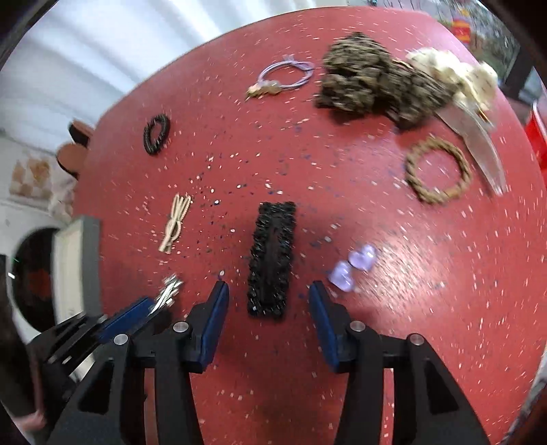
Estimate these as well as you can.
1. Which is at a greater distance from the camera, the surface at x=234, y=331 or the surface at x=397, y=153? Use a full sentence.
From the camera's viewpoint, the farther of the surface at x=234, y=331 and the surface at x=397, y=153 is the surface at x=234, y=331.
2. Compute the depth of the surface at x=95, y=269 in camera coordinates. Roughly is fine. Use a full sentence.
The surface at x=95, y=269 sits 0.21m from the camera.
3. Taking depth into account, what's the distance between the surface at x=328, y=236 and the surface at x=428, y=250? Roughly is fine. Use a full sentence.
The real-world distance between the surface at x=328, y=236 and the surface at x=428, y=250 is approximately 0.07m.
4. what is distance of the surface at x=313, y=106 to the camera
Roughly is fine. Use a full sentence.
From the lens, the surface at x=313, y=106 is about 0.15m away.
